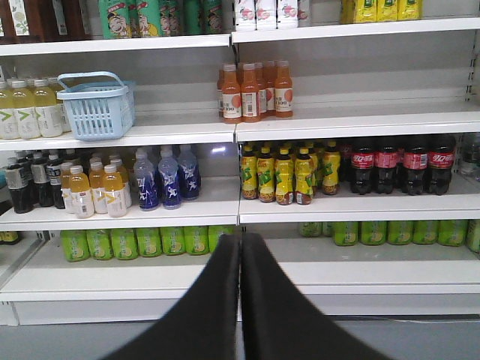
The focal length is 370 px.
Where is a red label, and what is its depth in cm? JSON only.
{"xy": [440, 160], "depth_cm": 129.0}
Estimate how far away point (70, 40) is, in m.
1.345
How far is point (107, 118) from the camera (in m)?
1.142
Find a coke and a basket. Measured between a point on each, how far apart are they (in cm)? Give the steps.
Coke: pixel (362, 155), depth: about 132.7 cm
Basket: pixel (99, 108), depth: about 112.8 cm
Gap in the image plane: about 87.3 cm
Depth gap = 132.7 - 112.8 = 19.9 cm
Straight-line distance = sqrt(gap in the image plane^2 + depth gap^2) = sqrt(87.3^2 + 19.9^2) = 89.5 cm
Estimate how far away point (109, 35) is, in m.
1.158
